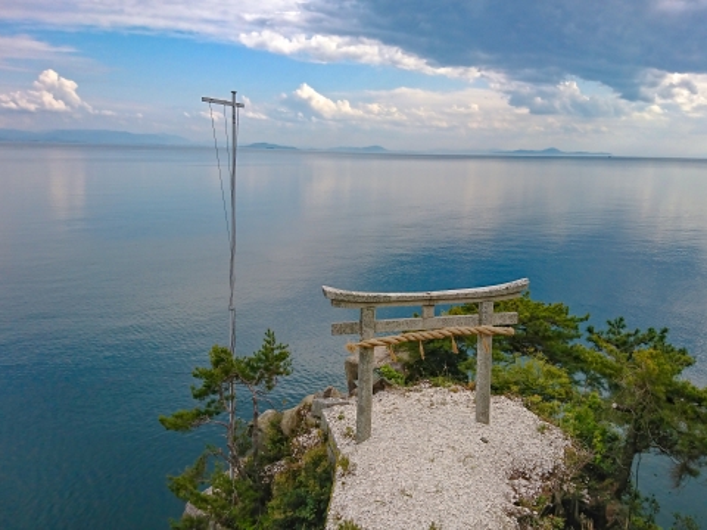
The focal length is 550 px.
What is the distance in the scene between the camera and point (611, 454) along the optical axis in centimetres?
1335

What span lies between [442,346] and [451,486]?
7.69 meters

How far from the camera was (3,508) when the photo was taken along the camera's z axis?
2100 centimetres

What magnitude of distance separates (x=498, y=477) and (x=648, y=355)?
19.0 ft

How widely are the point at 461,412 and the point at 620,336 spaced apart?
9.08 m

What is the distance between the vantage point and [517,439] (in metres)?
12.6

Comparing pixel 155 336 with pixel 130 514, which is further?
pixel 155 336

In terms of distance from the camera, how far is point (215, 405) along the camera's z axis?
46.5 feet

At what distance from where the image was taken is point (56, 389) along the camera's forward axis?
28.8 meters

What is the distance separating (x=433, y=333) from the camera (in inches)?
485

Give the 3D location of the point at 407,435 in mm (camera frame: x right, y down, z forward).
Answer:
(1260, 3944, 12746)

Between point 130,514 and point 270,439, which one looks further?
point 130,514

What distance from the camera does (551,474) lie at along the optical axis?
1179cm

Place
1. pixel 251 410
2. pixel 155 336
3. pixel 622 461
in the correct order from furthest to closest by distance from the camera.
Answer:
pixel 155 336 > pixel 251 410 > pixel 622 461

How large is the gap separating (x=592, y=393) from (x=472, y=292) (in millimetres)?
5664

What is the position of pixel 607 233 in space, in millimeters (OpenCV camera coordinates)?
(31641, -3918, 66750)

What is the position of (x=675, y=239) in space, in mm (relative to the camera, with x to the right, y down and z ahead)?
(38415, -3055, 63451)

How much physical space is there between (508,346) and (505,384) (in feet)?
14.2

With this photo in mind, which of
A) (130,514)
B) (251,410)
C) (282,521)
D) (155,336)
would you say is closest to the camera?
(282,521)

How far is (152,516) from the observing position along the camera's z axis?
20991 millimetres

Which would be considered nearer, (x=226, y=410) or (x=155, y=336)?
(x=226, y=410)

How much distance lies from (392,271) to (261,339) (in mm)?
17146

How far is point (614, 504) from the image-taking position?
12778 millimetres
